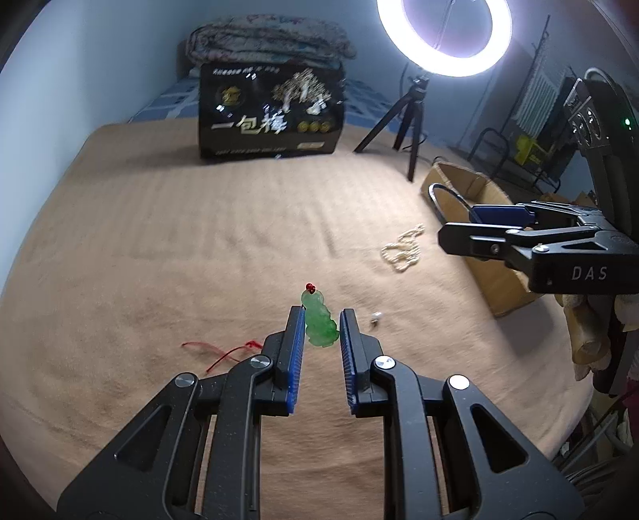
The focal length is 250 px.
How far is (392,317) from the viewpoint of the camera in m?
0.23

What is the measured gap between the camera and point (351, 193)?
347mm

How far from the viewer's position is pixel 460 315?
0.24m

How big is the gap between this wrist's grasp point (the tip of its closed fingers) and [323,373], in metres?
0.08

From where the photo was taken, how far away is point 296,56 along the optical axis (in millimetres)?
817

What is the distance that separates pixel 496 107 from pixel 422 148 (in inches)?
79.47

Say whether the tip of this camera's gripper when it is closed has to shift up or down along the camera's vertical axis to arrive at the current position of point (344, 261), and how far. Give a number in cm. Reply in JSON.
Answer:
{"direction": "up", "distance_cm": 2.5}

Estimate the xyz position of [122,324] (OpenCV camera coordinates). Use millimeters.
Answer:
(-170, 62, 155)

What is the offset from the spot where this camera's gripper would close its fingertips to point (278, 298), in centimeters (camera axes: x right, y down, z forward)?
(-3.7, 0.6, 8.4)

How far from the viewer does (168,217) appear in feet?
0.80

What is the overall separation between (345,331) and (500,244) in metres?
0.09

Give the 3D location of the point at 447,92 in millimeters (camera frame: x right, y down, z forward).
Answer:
(1037, -1300, 1493)

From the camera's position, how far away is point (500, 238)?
0.11 meters

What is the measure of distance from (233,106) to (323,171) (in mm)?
172

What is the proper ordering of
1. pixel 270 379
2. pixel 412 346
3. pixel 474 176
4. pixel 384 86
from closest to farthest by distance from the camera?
pixel 270 379
pixel 412 346
pixel 474 176
pixel 384 86

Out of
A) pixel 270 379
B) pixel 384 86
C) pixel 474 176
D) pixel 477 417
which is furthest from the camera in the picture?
pixel 384 86

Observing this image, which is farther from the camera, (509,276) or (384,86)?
(384,86)

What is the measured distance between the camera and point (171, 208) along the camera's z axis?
0.25 meters

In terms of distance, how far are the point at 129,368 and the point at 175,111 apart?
0.62 m

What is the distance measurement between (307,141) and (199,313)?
311 millimetres

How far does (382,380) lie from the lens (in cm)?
7.3

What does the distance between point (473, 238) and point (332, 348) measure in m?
0.14

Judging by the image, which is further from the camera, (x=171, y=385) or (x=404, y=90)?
(x=404, y=90)

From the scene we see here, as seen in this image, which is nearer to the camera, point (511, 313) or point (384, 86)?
point (511, 313)

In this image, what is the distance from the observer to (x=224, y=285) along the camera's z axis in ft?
0.69

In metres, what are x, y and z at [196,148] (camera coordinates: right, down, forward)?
(-0.206, -0.173, 0.348)

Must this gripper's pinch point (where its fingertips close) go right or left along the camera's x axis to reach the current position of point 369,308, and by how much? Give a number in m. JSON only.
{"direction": "right", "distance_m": 0.047}
